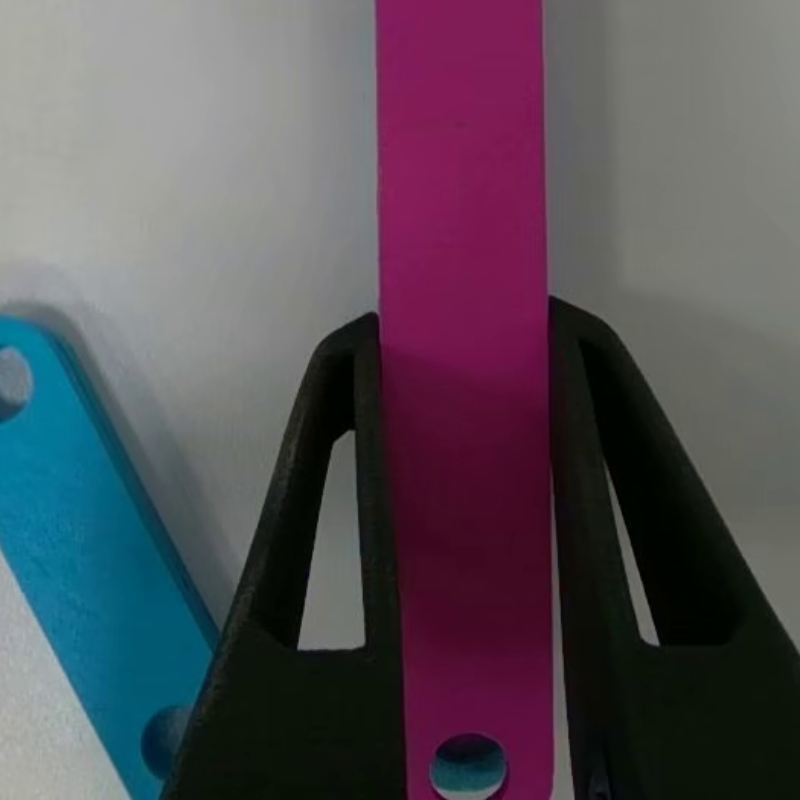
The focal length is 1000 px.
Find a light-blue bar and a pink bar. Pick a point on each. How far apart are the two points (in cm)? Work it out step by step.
Light-blue bar: at (72, 541), depth ~ 12.2 cm
Pink bar: at (462, 281), depth ~ 11.2 cm
Difference across the image ~ 5.7 cm
Depth difference = 12.2 - 11.2 = 1.0 cm
Straight-line distance = sqrt(difference across the image**2 + depth difference**2) = sqrt(5.7**2 + 1.0**2) = 5.8 cm
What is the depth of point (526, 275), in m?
0.11
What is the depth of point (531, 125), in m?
0.11
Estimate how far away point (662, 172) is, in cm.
12.8
